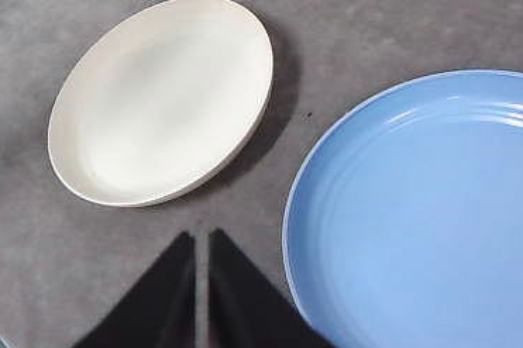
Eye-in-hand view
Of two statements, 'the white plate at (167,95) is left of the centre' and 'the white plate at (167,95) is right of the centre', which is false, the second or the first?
The second
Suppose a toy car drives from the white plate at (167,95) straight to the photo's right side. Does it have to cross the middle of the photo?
Yes
